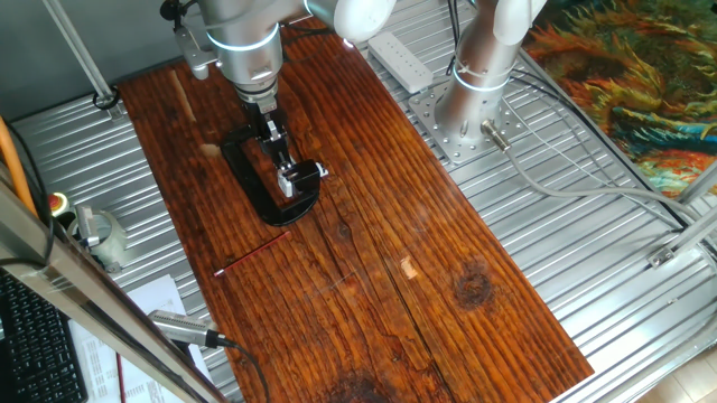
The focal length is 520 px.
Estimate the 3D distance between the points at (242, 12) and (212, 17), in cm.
4.3
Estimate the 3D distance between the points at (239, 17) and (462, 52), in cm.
55.3
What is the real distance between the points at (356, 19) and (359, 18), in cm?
0.3
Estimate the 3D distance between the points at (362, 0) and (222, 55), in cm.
22.2
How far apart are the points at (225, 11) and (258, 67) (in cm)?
10.6
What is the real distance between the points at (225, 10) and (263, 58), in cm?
9.9
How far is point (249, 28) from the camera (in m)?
0.68
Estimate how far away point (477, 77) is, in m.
1.08
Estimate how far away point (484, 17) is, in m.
0.96
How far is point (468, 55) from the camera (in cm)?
105.3
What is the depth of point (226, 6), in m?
0.65
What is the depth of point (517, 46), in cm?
102.6
